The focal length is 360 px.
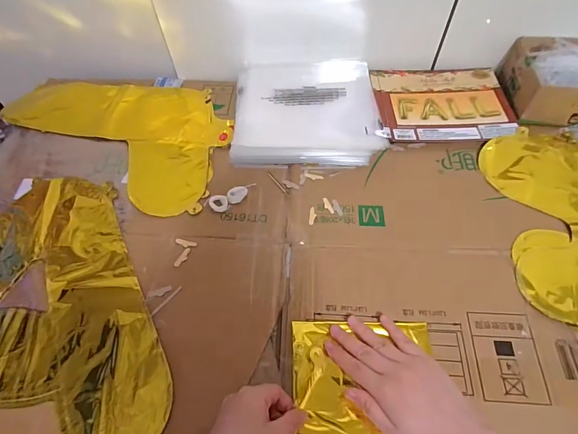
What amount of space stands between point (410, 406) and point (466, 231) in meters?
0.230

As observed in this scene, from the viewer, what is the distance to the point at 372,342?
39.1 cm

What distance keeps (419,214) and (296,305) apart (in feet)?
0.673

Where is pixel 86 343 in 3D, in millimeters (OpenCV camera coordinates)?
(-229, 143, 405)

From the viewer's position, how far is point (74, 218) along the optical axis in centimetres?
49.2

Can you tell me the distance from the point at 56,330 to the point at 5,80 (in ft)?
2.241

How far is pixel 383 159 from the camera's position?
54.0 cm

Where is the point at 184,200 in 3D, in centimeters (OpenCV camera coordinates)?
(-14.8, -2.3, 50.8)

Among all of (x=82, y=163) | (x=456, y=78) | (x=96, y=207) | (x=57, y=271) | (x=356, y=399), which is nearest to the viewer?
(x=356, y=399)

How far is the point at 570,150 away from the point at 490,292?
28.1 cm

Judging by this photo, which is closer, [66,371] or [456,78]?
[66,371]

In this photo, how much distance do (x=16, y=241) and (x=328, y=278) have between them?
41.6 cm

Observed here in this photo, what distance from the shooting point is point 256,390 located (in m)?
0.334

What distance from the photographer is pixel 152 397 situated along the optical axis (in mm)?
374

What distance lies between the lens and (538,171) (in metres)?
0.527

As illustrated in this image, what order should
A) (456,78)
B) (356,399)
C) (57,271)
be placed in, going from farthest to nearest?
(456,78) > (57,271) > (356,399)

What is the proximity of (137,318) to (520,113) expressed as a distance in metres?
0.623

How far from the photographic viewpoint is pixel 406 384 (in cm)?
36.0

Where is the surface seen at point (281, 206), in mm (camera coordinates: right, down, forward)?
(-11, -15, 499)

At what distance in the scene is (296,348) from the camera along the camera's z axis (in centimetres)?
39.6

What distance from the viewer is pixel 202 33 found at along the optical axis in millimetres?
616

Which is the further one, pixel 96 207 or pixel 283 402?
pixel 96 207

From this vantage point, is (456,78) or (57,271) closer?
(57,271)
